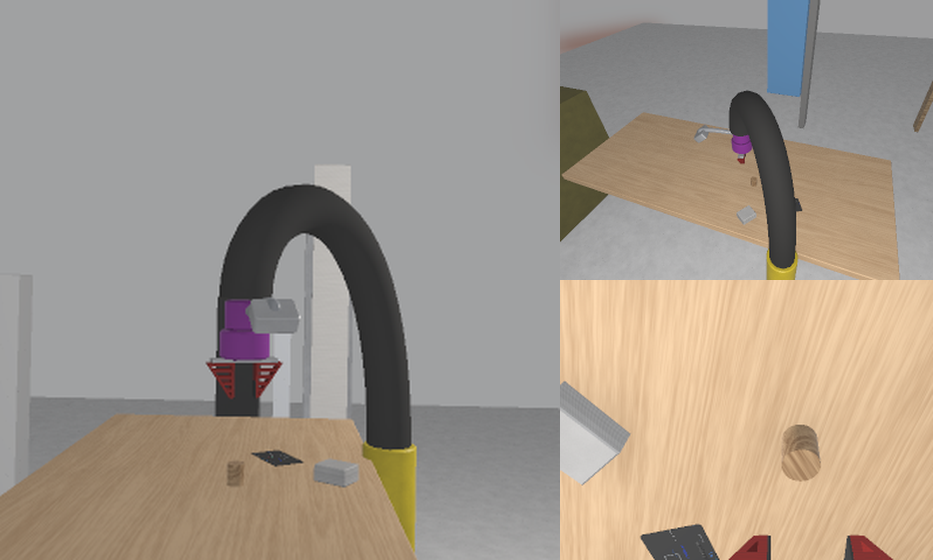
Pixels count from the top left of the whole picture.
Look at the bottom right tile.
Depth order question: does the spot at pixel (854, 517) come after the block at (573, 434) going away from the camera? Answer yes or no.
Yes

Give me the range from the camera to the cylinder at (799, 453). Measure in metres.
Approximately 0.246 metres

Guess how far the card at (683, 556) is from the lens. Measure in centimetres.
Approximately 34.3 centimetres

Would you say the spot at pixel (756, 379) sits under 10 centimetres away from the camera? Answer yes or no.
No

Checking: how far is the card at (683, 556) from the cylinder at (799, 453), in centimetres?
Approximately 16.1 centimetres

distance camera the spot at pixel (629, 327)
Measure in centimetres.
Approximately 24.7 centimetres

